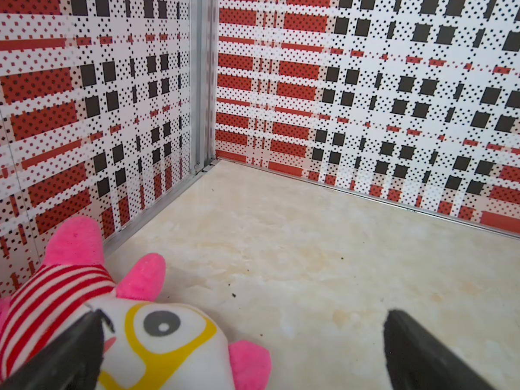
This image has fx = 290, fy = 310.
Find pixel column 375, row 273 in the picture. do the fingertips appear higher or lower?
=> lower
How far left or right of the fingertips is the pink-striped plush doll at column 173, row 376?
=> left: 3.4 centimeters
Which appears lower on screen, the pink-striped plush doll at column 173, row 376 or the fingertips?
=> the pink-striped plush doll at column 173, row 376
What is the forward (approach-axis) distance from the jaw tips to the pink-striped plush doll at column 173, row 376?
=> about 2.5 centimeters
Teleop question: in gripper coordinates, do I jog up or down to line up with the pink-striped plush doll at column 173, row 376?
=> down
